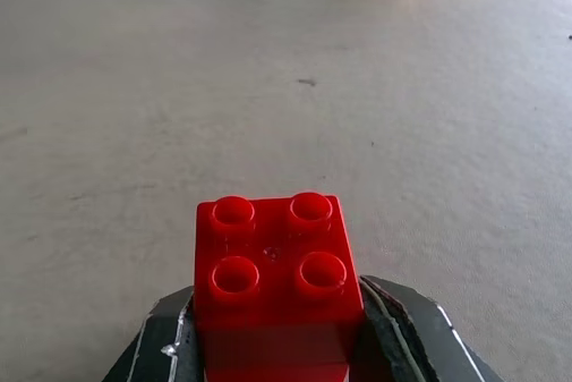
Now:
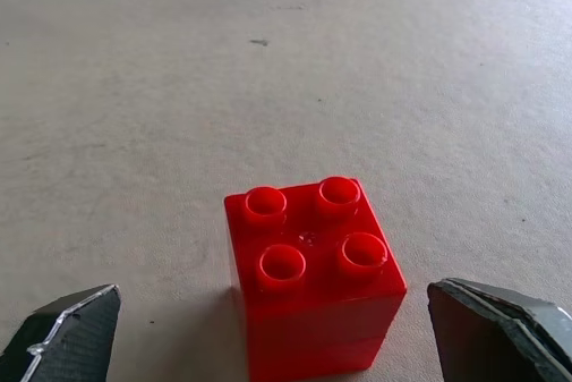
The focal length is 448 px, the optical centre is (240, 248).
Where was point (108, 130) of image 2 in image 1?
[157, 171]
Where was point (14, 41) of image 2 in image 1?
[57, 76]
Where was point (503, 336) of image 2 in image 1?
on the gripper
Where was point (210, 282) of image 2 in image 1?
hidden
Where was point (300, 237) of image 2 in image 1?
moved
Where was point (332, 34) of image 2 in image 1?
[379, 75]
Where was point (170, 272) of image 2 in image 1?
hidden
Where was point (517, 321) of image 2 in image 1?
on the gripper
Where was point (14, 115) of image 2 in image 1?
[60, 152]
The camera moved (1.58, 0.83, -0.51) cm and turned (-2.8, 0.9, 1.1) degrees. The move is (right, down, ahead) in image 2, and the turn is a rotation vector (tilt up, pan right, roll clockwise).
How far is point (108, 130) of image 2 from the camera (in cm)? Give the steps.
Same point in image 1: (157, 171)
Lens distortion: small
Corrected for the turn = (157, 171) rotated by (2.8, -0.9, -1.1) degrees = (147, 150)
Disparity in x = 147 - 108 = 39 px
Pixels from centre = 147 - 240 = -93 px
Depth = (focal length * move right - pixels from centre * move ahead) / disparity = (448 * 1.58 - (-93) * (-0.51)) / 39 = (707.84 - 47.43) / 39 = 660.41 / 39 = 16.9 cm
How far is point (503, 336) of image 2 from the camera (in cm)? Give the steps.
Same point in image 1: it moves with the camera, so can't triangulate
Depth ≈ 6.9 cm
